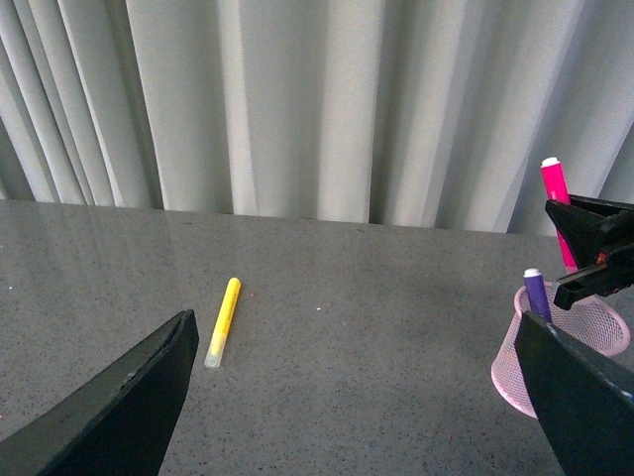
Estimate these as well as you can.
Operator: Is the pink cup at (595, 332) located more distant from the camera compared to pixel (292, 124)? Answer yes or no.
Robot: No.
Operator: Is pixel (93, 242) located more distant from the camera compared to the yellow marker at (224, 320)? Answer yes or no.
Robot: Yes.
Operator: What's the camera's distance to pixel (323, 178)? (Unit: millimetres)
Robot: I'd say 646 mm.
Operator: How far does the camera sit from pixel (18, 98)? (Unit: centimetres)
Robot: Approximately 58.2 cm.
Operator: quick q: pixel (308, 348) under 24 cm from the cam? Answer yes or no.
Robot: No.
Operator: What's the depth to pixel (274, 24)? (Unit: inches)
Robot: Maybe 20.4 in.
